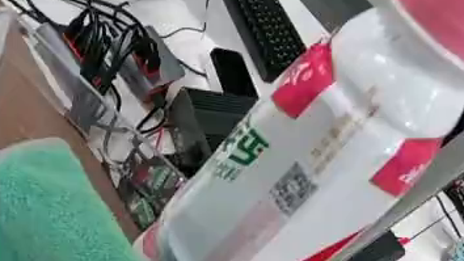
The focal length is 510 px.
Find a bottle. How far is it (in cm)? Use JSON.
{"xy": [350, 123], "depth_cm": 14.5}
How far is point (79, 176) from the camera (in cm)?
18.1
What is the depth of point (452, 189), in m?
0.891
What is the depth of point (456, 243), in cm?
80.3
